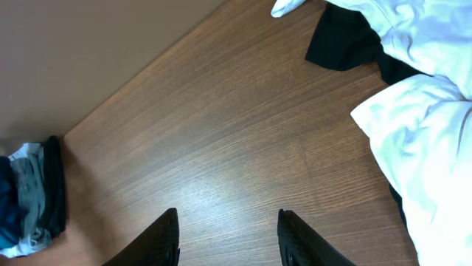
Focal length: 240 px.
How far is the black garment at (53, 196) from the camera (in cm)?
64.8
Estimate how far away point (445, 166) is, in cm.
22.3
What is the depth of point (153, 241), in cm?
6.5
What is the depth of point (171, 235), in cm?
8.2
